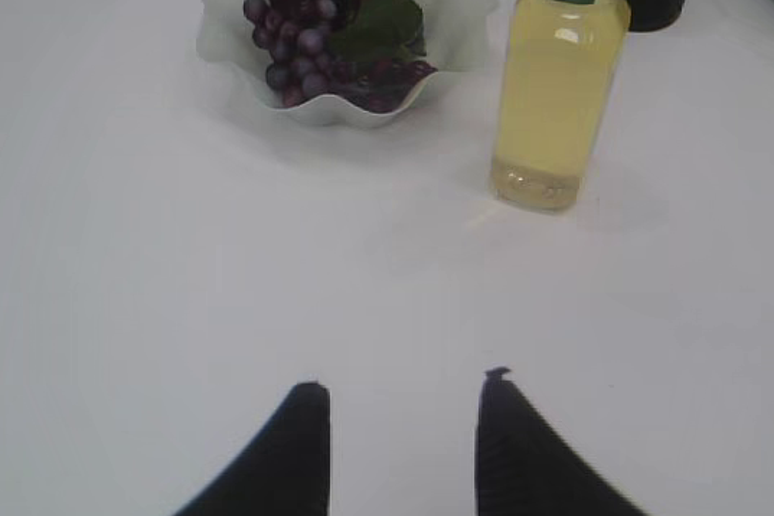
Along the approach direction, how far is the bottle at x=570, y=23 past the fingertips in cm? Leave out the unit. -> 27.5
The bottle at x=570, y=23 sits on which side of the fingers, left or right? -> right
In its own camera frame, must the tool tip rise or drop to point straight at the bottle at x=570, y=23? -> up
